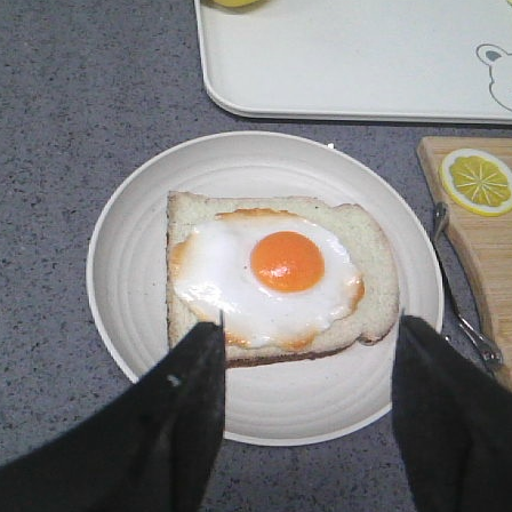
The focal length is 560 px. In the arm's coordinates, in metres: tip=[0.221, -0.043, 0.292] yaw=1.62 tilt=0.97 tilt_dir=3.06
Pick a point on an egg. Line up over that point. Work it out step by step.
Egg: at (269, 271)
Going straight down, the gripper lands at: (212, 510)
Gap right in the image ≈ 0.016 m
Gap up in the image ≈ 0.115 m
Image right, in the arm's axes = (cos(yaw), sin(yaw)) = (cos(1.62), sin(1.62)) = (-0.049, 0.999)
Image up, in the arm's axes = (-sin(yaw), cos(yaw)) = (-0.999, -0.049)
Move = gap right × image right + gap up × image up = 0.016 × (-0.049, 0.999) + 0.115 × (-0.999, -0.049) = (-0.116, 0.010) m
New position = tip + move = (0.221, -0.043) + (-0.116, 0.010) = (0.105, -0.033) m
Length of the move = √((-0.116)² + 0.010²) = 0.116 m
Already lined up (within 0.02 m)? 0.116 ≥ 0.02, so no
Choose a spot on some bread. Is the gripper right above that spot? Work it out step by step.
Bread: at (358, 231)
Going straight down, the gripper lands at: (212, 510)
Gap right in the image ≈ 0.071 m
Gap up in the image ≈ 0.156 m
Image right, in the arm's axes = (cos(yaw), sin(yaw)) = (cos(1.62), sin(1.62)) = (-0.049, 0.999)
Image up, in the arm's axes = (-sin(yaw), cos(yaw)) = (-0.999, -0.049)
Move = gap right × image right + gap up × image up = 0.071 × (-0.049, 0.999) + 0.156 × (-0.999, -0.049) = (-0.159, 0.063) m
New position = tip + move = (0.221, -0.043) + (-0.159, 0.063) = (0.062, 0.020) m
Length of the move = √((-0.159)² + 0.063²) = 0.171 m
Lined up (within 0.02 m)? 0.171 ≥ 0.02, so no
